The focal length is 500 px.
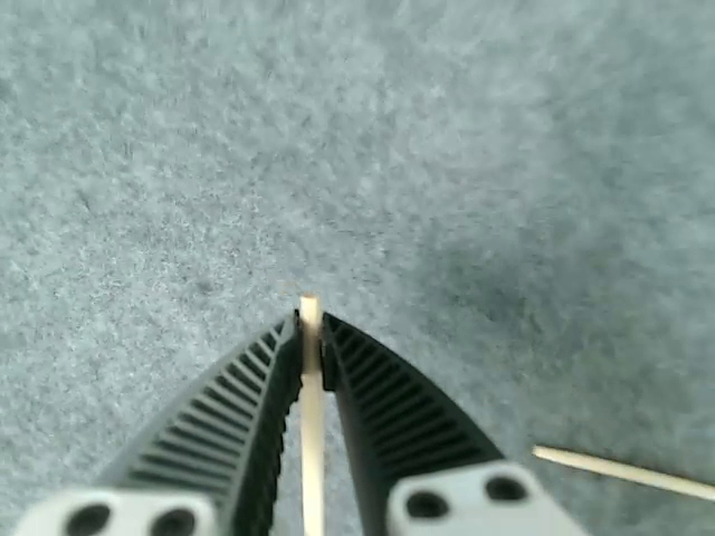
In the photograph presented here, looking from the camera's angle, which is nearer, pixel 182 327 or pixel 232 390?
pixel 232 390

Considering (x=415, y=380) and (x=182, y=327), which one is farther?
(x=182, y=327)

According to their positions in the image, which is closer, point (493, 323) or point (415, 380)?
point (415, 380)

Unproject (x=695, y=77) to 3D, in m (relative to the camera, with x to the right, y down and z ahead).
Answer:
(0.133, -0.075, 0.197)

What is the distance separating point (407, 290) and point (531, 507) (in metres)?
0.14

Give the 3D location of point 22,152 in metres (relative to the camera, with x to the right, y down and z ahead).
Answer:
(-0.133, -0.047, 0.202)

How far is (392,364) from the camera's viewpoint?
11.0cm

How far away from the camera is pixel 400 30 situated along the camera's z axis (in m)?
0.20

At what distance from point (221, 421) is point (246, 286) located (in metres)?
0.12

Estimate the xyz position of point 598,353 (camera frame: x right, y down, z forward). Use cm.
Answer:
(9.9, 3.4, 20.7)

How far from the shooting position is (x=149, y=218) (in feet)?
0.67

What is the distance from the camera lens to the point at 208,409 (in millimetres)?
95

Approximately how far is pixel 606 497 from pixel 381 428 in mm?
170

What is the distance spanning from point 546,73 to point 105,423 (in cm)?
22.8

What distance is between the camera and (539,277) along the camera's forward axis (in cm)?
20.4

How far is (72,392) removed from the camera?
8.32 inches

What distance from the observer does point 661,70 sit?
197 mm

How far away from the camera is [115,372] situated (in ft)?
0.69

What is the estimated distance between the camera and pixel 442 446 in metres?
0.09

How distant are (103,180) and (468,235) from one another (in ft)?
0.49

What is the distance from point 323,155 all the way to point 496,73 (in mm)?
75
